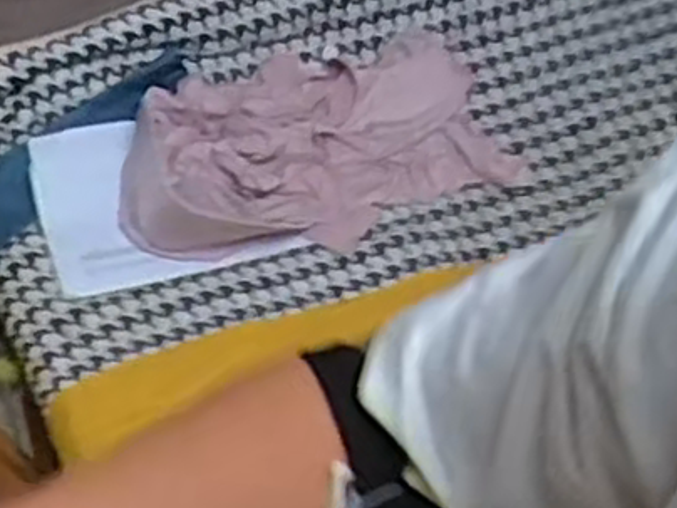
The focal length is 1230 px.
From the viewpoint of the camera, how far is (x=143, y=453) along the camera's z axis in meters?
0.40

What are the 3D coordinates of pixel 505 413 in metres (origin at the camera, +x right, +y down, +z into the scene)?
(0.049, 0.047, 0.368)

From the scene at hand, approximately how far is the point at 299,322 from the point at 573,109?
1.493 feet

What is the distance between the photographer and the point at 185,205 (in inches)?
53.49

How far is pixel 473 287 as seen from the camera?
41.4cm

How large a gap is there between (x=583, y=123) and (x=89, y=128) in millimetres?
596

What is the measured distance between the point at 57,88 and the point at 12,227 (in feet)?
0.58

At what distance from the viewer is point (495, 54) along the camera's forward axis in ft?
5.25

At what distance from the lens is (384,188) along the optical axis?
1.45 metres

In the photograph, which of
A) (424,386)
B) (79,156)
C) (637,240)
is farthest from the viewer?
(79,156)

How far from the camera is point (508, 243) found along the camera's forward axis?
1.43 metres

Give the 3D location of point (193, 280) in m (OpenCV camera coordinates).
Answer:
(-0.160, 0.030, 1.353)

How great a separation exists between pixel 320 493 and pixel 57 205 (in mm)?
1118

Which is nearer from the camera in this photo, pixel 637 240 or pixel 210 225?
pixel 637 240

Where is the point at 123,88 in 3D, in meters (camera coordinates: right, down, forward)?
(-0.258, -0.200, 1.464)

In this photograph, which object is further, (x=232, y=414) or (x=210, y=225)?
(x=210, y=225)

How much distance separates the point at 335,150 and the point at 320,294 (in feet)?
0.64

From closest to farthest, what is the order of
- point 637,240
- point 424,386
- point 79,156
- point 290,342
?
point 637,240 < point 424,386 < point 290,342 < point 79,156

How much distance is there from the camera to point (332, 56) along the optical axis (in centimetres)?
155.5

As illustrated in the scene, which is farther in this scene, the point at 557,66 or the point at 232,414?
the point at 557,66

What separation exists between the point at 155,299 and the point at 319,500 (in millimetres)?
938

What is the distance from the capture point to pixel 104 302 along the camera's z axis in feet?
4.33

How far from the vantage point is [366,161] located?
1455mm
